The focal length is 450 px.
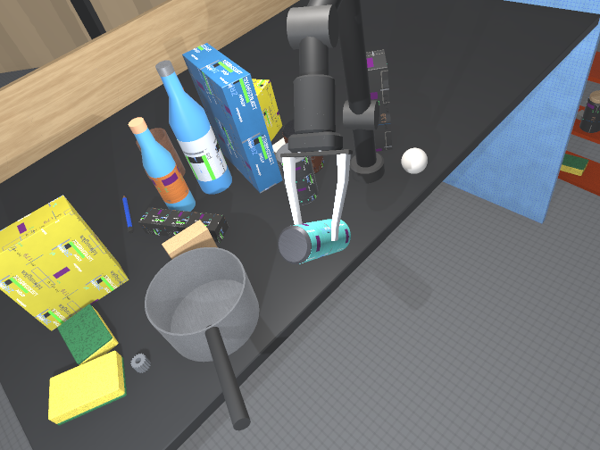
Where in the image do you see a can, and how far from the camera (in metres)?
(312, 241), 0.590 metres

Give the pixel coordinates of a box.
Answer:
(181, 220)

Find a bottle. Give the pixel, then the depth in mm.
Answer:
[195,134], 901 mm

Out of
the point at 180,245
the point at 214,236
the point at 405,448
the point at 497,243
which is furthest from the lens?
the point at 497,243

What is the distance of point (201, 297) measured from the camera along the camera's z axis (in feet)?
2.70

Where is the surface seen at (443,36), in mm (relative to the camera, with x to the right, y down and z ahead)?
(416, -548, 1291)

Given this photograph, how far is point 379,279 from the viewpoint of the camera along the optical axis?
179.0 cm

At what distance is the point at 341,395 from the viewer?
151.1 cm

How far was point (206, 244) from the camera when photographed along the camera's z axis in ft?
2.71

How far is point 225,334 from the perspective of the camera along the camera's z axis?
697 mm

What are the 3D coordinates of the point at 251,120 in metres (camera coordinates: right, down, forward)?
(-0.095, -0.204, 0.869)

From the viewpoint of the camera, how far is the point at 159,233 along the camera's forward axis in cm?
95.8

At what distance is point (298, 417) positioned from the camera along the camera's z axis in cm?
149.0

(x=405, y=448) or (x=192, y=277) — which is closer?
(x=192, y=277)

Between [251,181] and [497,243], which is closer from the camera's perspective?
[251,181]

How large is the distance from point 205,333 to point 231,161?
51.3 cm

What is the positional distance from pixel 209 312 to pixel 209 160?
1.097 feet

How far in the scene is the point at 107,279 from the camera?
86.1 centimetres

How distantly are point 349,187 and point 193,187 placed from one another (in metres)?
0.37

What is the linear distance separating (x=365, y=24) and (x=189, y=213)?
915 millimetres
